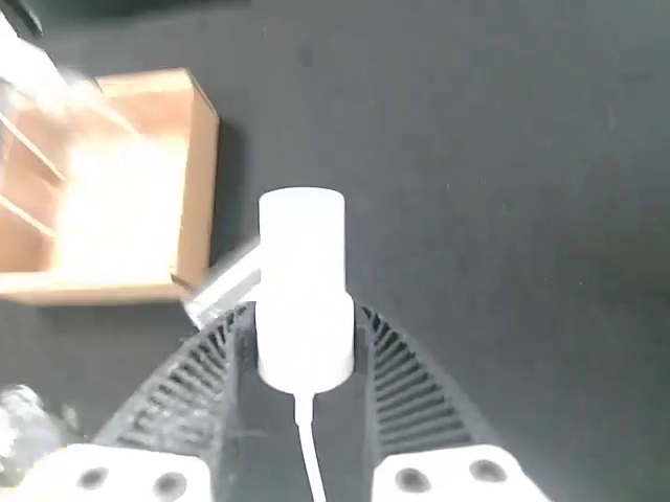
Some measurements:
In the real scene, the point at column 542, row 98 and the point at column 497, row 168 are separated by 63 millimetres, point to point.
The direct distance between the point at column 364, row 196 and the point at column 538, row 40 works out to 175 millimetres.
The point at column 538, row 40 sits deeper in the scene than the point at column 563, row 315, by 58 millimetres.
